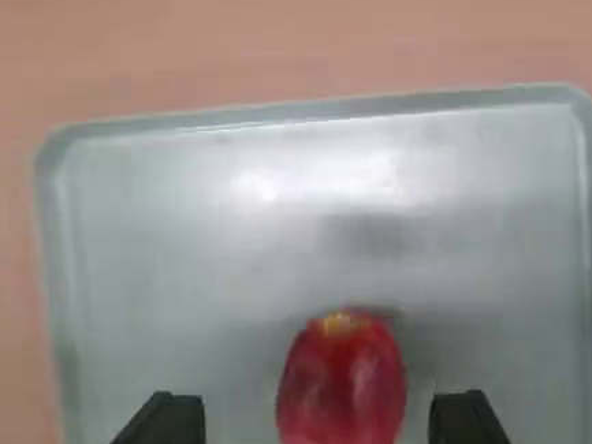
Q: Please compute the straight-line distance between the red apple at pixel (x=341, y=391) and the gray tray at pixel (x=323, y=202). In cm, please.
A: Roughly 11.9 centimetres in a straight line.
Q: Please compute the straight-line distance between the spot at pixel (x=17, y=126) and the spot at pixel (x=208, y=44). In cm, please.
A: Roughly 13.5 centimetres in a straight line.
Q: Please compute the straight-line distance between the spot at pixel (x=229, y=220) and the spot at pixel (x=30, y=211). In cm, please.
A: Roughly 13.1 centimetres in a straight line.
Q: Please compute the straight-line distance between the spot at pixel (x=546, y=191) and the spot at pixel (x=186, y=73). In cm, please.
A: Roughly 23.3 centimetres in a straight line.
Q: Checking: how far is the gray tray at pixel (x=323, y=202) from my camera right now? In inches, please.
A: That's 12.9 inches.
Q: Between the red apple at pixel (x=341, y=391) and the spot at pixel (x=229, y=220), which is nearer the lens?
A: Going with the red apple at pixel (x=341, y=391).
